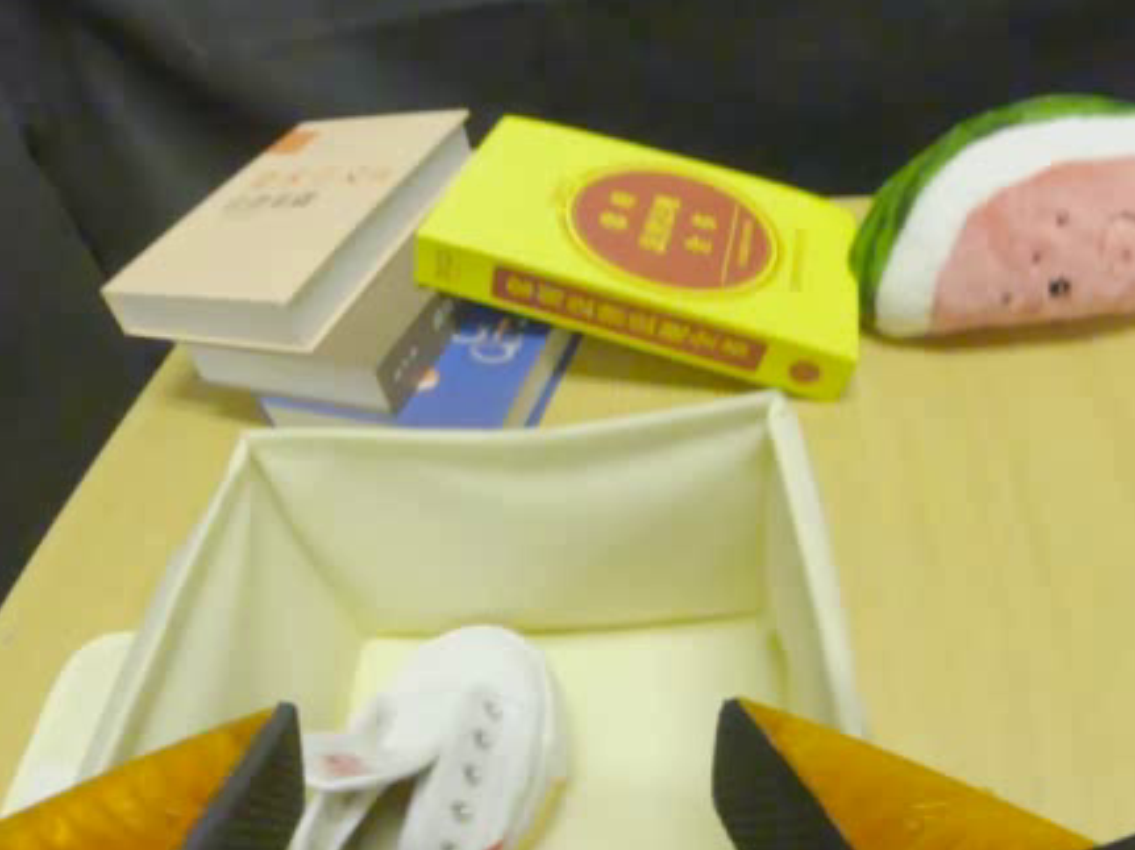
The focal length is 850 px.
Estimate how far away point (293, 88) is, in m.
0.750
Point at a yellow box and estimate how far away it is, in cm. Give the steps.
Pixel: (591, 232)
Edge pixels: (446, 192), (857, 308)
Span in the image = √((857 - 446)² + (308 - 192)²) = 427 px
Actual span ≈ 26.4 cm
Depth = focal length · actual span / span in the image = 850 · 26.4 / 427 = 52.6 cm
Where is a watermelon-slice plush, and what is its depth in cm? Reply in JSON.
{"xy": [1070, 211], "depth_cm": 42.7}
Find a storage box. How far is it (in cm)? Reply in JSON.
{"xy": [614, 535], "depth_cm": 31.3}
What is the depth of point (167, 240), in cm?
57.2
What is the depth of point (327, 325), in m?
0.480
